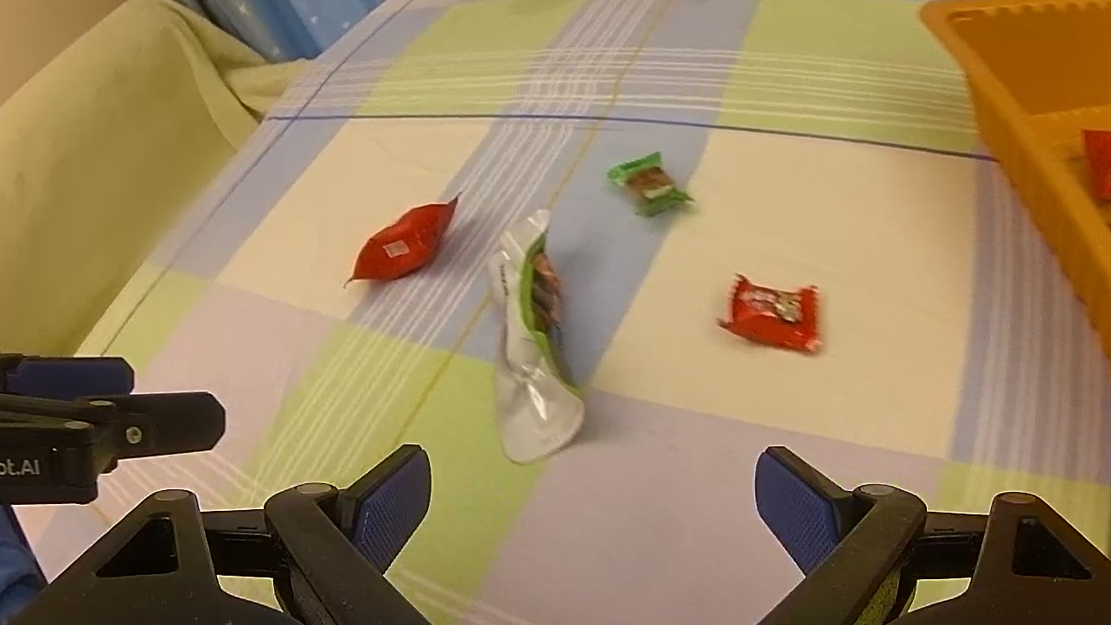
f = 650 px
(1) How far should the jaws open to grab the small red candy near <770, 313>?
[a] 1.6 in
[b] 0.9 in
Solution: [b] 0.9 in
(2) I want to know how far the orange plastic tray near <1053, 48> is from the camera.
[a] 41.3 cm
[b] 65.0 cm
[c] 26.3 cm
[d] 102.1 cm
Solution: [c] 26.3 cm
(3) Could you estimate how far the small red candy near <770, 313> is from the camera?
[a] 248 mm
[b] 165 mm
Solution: [a] 248 mm
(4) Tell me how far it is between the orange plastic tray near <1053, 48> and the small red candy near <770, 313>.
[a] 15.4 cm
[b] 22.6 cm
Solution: [b] 22.6 cm
